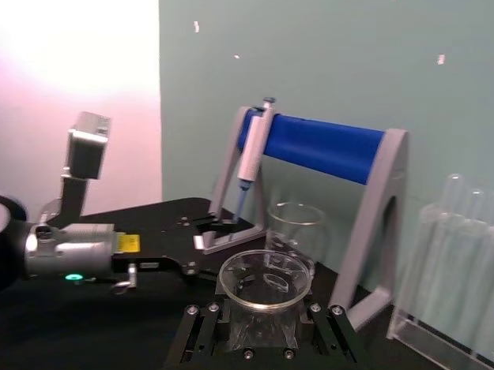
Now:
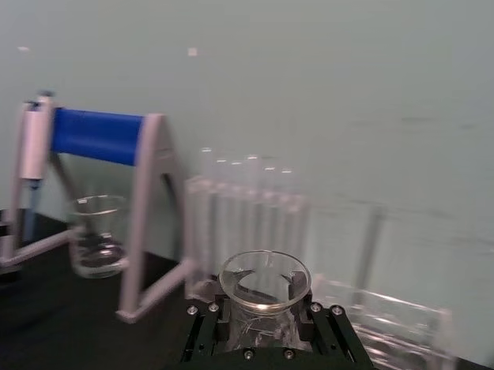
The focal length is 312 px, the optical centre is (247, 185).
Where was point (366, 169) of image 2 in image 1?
out of view
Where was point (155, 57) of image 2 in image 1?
[386, 65]
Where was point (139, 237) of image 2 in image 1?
[359, 263]
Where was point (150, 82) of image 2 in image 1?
[374, 92]
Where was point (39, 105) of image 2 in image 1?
[263, 111]
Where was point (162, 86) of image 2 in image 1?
[389, 97]
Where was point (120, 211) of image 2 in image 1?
[316, 225]
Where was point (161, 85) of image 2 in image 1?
[388, 96]
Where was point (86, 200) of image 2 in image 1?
[282, 206]
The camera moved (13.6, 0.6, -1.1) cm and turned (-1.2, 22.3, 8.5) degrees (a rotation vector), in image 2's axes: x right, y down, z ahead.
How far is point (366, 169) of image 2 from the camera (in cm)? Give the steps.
In image 1: out of view, so can't triangulate
Depth by eye: about 38.4 cm
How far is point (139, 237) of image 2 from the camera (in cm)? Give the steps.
In image 1: (359, 263)
Lens distortion: small
Without the rotation = (359, 263) rotated by (1.2, -22.3, -8.5) degrees = (242, 244)
Disparity in x = 242 - 139 = 103 px
Pixels from centre = 242 - 247 = -5 px
Depth = (focal length * move right - pixels from centre * move ahead) / disparity = (312 * 13.6 - (-5) * (-1.1)) / 103 = (4243.2 - 5.5) / 103 = 4237.7 / 103 = 41.1 cm
